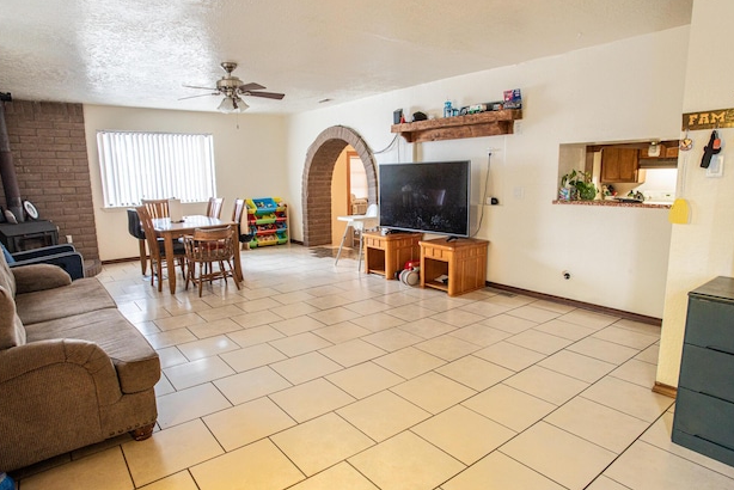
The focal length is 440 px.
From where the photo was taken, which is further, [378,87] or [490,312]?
[378,87]

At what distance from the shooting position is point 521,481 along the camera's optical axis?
1.86 m

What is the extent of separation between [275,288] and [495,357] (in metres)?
2.75

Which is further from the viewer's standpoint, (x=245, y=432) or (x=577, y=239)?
(x=577, y=239)

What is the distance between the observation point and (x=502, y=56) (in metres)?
4.04

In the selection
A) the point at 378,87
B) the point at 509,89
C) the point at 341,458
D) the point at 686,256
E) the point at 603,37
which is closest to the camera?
the point at 341,458

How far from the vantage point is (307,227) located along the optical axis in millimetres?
7646

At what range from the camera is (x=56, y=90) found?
5.19 metres

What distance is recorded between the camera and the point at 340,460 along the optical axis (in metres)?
2.00

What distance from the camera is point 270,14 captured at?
2.94 m

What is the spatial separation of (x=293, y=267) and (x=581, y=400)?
4.32m

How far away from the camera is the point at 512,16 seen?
9.89 feet

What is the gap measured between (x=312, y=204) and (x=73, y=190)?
3.51 meters

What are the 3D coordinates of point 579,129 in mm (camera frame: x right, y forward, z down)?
(1902, 3947, -1033)

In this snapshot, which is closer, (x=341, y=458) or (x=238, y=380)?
(x=341, y=458)

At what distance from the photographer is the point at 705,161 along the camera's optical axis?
231cm

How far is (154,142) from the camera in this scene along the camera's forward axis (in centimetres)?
685

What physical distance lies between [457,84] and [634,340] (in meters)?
3.09

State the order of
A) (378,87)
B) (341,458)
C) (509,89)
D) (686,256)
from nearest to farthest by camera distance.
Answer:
(341,458), (686,256), (509,89), (378,87)

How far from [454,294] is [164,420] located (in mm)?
3072

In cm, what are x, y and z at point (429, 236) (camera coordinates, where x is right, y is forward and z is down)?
(80, 559, -11)

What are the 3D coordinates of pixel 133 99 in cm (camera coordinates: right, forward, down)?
(-316, 592, -196)

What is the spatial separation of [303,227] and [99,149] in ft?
10.8
